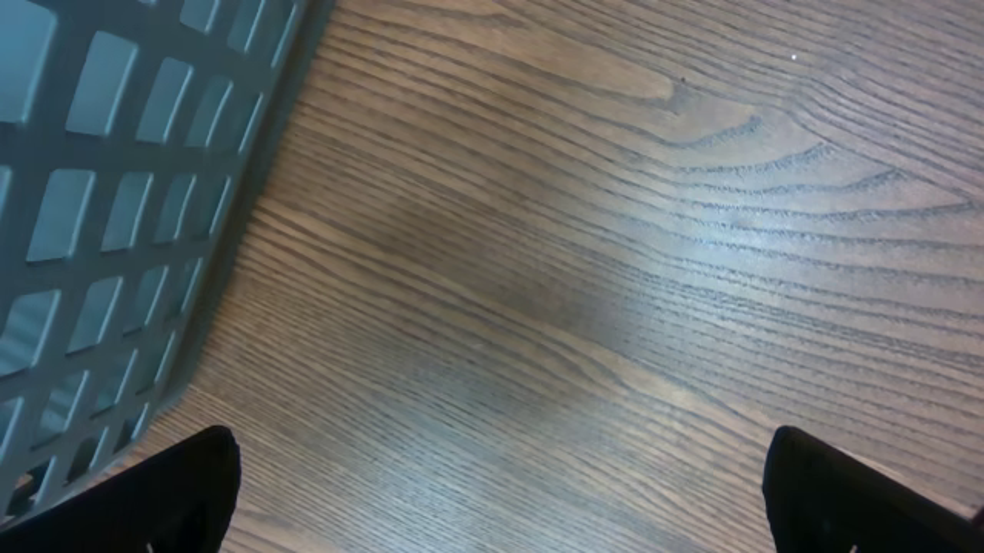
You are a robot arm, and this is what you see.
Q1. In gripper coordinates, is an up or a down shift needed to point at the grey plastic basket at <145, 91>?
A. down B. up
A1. B. up

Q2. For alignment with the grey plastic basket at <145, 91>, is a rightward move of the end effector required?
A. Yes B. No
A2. B. No

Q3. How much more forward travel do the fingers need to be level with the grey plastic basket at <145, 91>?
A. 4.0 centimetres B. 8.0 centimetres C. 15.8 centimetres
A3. B. 8.0 centimetres

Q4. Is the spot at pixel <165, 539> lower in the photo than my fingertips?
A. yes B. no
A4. A. yes

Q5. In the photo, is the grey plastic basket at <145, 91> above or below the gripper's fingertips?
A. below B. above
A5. B. above

